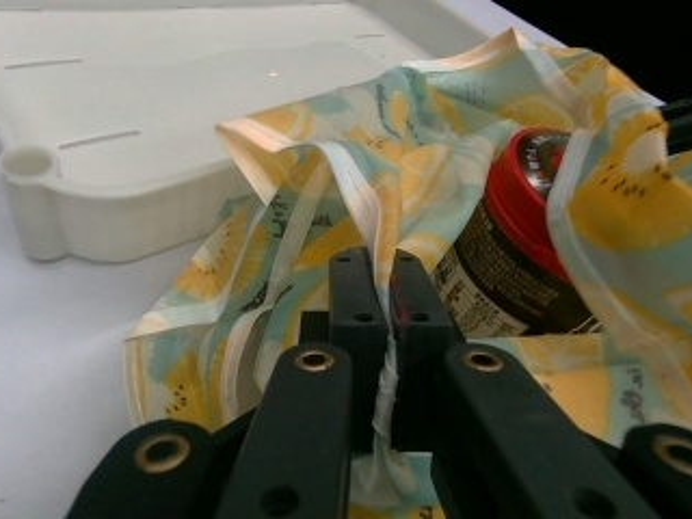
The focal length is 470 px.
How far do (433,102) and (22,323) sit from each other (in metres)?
0.157

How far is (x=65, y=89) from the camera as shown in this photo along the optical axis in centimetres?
21.4

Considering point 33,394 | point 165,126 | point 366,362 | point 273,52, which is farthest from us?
point 273,52

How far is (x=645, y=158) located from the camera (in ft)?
0.403

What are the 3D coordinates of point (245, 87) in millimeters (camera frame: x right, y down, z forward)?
(-57, -97, 263)

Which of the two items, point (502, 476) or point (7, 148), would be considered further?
point (7, 148)

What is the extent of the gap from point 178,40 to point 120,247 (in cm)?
17.5

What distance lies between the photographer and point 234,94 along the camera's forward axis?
25.5 cm

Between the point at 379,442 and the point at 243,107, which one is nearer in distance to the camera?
the point at 379,442

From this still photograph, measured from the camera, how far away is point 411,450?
3.22 inches

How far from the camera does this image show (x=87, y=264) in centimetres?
15.9

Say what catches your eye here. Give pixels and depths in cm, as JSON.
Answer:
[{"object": "red-lidded jar", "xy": [502, 260], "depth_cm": 15.0}]

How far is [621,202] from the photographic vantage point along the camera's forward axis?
129mm

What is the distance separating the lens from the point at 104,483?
0.164ft

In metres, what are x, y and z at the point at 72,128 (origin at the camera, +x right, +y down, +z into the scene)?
(-0.119, -0.057, 0.199)

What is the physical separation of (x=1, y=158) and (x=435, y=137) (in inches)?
5.46

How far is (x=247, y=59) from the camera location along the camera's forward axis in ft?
0.932

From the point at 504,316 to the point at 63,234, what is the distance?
147mm
